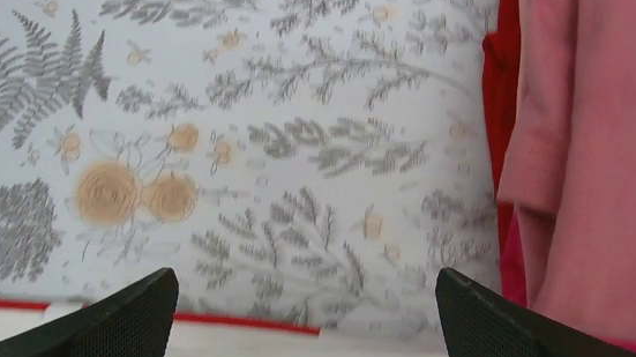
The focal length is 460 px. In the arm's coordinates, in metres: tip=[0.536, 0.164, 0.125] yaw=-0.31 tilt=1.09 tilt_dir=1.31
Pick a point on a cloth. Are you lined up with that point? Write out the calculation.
Cloth: at (592, 161)
Spot straight below the gripper: (324, 296)
Gap right in the image ≈ 0.099 m
Gap up in the image ≈ 0.040 m
Image right, in the arm's axes = (cos(yaw), sin(yaw)) = (cos(-0.31), sin(-0.31)) = (0.952, -0.305)
Image up, in the arm's axes = (-sin(yaw), cos(yaw)) = (0.305, 0.952)
Move = gap right * image right + gap up * image up = 0.099 * (0.952, -0.305) + 0.040 * (0.305, 0.952) = (0.106, 0.008) m
New position = tip + move = (0.536, 0.164) + (0.106, 0.008) = (0.642, 0.172) m
Distance to move = sqrt(0.106^2 + 0.008^2) = 0.106 m
Lined up (within 0.02 m)? 0.106 >= 0.02, so no
